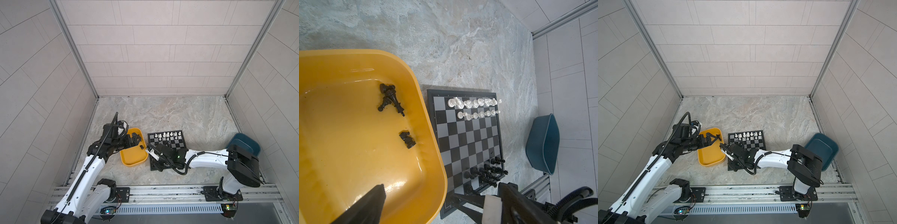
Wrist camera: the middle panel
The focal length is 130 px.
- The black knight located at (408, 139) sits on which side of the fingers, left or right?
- left
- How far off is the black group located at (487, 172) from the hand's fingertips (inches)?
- about 11.5 inches
